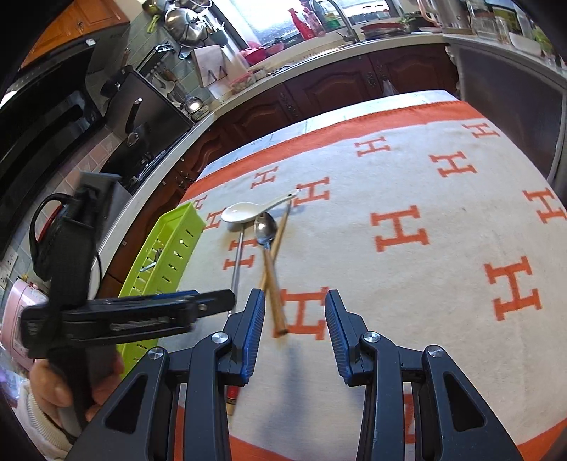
Straight-line distance, the surface at (437, 151) to the surface at (262, 411) (cm)? Digits only. Answer: 32.0
Compare the cloth near (442, 220) with the surface at (226, 373): which one is closer to the camera? Answer: surface at (226, 373)
What's the camera depth reading for the surface at (262, 411) (cm)? Digits only. Answer: 13.1
Tell me the distance from the viewpoint to the surface at (437, 151). Report lengths in cm. Digits only. Answer: 20.3
State how much farther from the camera the surface at (246, 177) is than the surface at (318, 398). Report lengths in cm. Digits only. Answer: 25.6
From this vantage point, how far off is the surface at (207, 75) (cm)? Digits only. Answer: 81.4
What's the range from the camera to the surface at (318, 262) (cm)? Digits only. Answer: 19.4
